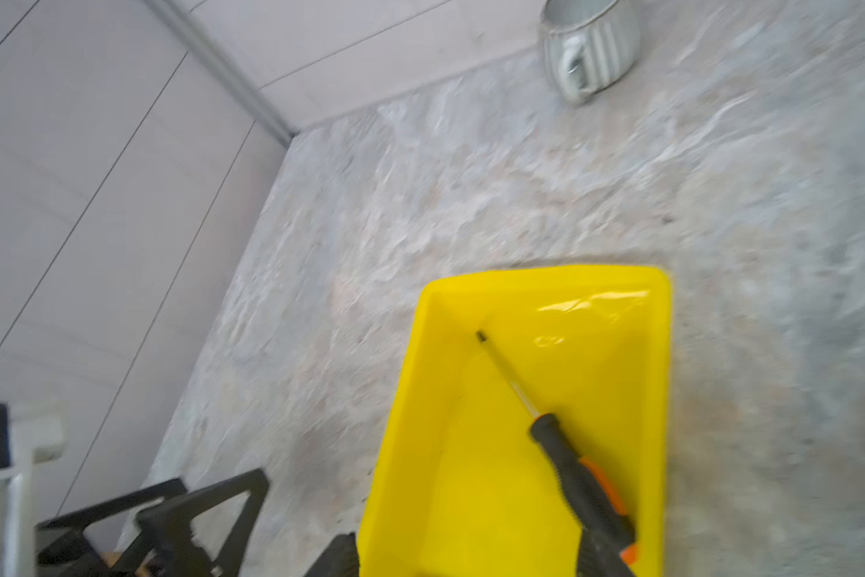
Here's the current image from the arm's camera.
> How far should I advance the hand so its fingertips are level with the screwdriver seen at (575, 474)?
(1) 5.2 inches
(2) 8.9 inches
(1) 5.2 inches
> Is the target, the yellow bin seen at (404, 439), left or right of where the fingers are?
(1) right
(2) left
(2) left
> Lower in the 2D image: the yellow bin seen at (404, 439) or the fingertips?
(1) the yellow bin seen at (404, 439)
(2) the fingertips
(2) the fingertips
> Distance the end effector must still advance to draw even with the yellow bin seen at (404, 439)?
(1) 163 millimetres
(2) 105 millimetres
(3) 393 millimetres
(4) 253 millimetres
(1) 163 millimetres
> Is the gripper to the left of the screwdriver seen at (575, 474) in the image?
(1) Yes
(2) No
(1) Yes
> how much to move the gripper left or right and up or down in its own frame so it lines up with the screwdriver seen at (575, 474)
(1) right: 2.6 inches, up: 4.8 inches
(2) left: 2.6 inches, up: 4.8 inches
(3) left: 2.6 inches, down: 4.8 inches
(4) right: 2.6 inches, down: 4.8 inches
(4) right: 2.6 inches, down: 4.8 inches
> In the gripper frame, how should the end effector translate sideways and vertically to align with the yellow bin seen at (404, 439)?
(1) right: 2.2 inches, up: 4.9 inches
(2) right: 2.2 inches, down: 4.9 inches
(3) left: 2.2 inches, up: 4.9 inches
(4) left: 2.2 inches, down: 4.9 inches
(4) left: 2.2 inches, down: 4.9 inches
